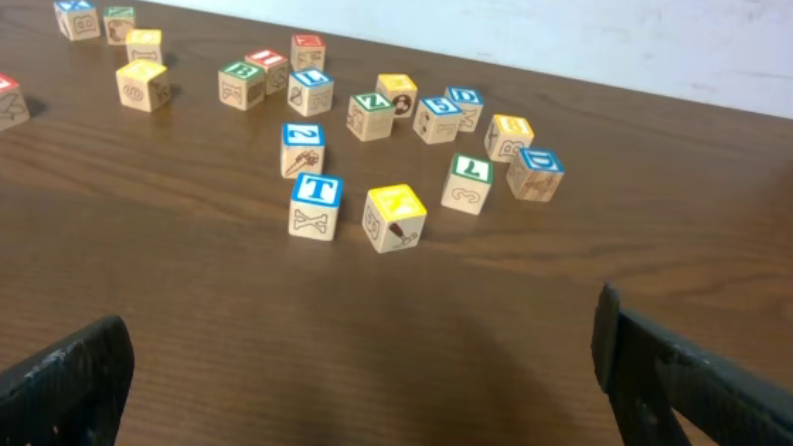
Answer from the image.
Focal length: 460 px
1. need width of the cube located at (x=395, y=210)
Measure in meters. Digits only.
0.043
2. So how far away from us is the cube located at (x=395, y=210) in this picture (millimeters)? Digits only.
285
